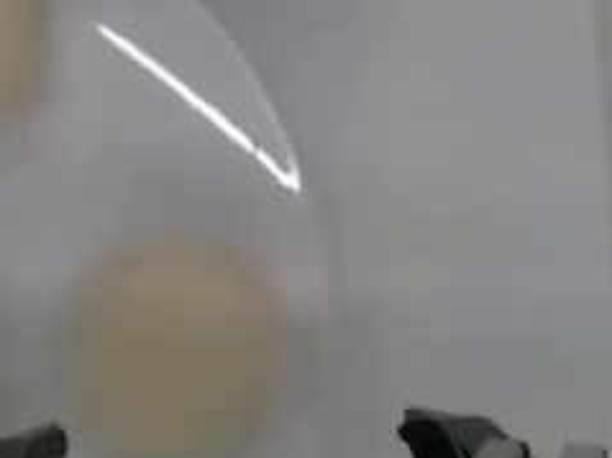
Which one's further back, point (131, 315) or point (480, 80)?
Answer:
Point (480, 80)
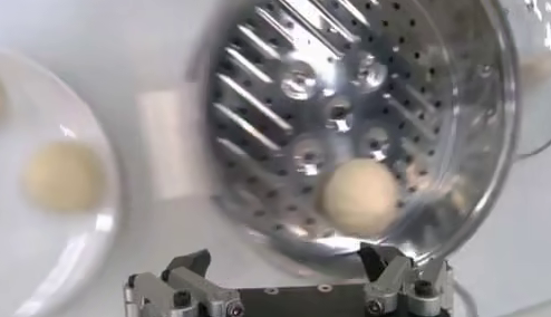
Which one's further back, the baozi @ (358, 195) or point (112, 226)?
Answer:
Point (112, 226)
